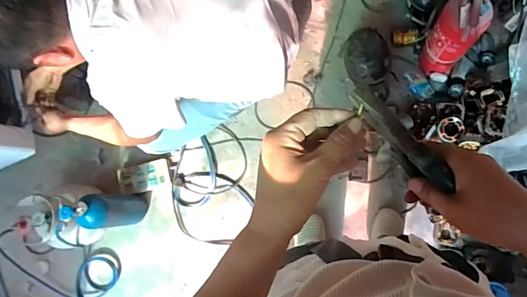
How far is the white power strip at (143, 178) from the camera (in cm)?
145.1
